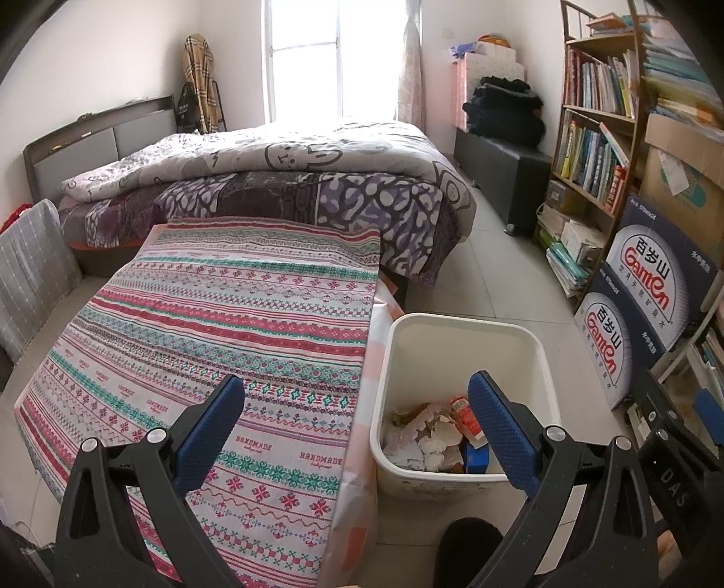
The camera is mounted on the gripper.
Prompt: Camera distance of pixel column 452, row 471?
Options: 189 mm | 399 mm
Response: 399 mm

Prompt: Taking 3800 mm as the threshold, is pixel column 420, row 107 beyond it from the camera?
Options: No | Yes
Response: No

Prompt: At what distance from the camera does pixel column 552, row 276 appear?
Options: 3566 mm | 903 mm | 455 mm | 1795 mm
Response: 903 mm

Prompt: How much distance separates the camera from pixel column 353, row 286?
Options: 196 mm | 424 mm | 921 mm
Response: 424 mm

